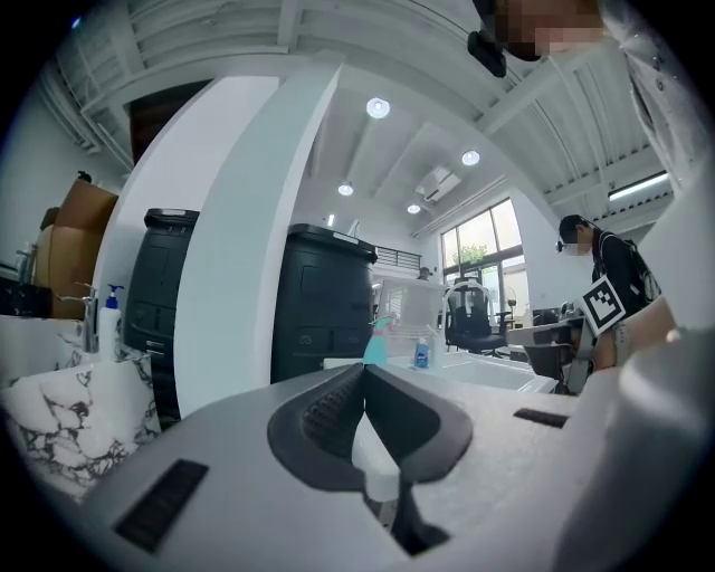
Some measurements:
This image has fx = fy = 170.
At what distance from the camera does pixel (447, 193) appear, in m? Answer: Around 5.374 metres.
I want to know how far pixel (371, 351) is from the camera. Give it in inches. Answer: Around 20.6 inches.
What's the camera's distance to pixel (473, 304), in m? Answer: Around 1.753 metres.
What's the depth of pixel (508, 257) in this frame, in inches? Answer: Around 159.6 inches.
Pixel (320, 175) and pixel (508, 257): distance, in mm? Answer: Around 6890 millimetres.
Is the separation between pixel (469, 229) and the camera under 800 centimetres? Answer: Yes.
